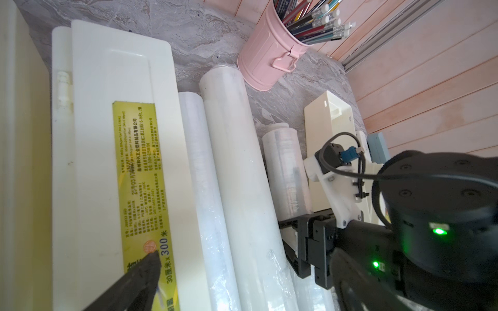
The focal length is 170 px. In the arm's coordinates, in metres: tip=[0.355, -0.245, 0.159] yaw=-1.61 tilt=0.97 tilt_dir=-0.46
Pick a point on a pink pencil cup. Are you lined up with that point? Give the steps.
Pink pencil cup: pixel (272, 51)
Going straight down, the gripper lands at: (209, 250)
Offset right in the picture ≈ 0.087 m
Offset up in the picture ≈ 0.267 m
Picture right, in the arm's axes = (cos(yaw), sin(yaw)) = (cos(-1.61), sin(-1.61)) = (-0.039, -0.999)
Picture up, in the arm's axes = (-sin(yaw), cos(yaw)) = (0.999, -0.039)
Move = offset right × picture right + offset up × picture up = 0.087 × (-0.039, -0.999) + 0.267 × (0.999, -0.039) = (0.263, -0.097) m
Goal = tip + move = (0.355, -0.245) + (0.263, -0.097) = (0.618, -0.342) m
Distance to move = √(0.263² + (-0.097)²) = 0.280 m
Lined up (within 0.02 m)? 0.280 ≥ 0.02, so no
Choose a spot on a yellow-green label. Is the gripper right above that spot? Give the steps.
Yellow-green label: pixel (146, 237)
Going straight down, the gripper lands at: (209, 250)
Offset right in the picture ≈ -0.047 m
Offset up in the picture ≈ 0.010 m
Picture right, in the arm's axes = (cos(yaw), sin(yaw)) = (cos(-1.61), sin(-1.61)) = (-0.039, -0.999)
Picture up, in the arm's axes = (-sin(yaw), cos(yaw)) = (0.999, -0.039)
Move = offset right × picture right + offset up × picture up = -0.047 × (-0.039, -0.999) + 0.010 × (0.999, -0.039) = (0.012, 0.047) m
Goal = tip + move = (0.355, -0.245) + (0.012, 0.047) = (0.367, -0.198) m
Distance to move = √(0.012² + 0.047²) = 0.049 m
Lined up (within 0.02 m)? 0.049 ≥ 0.02, so no
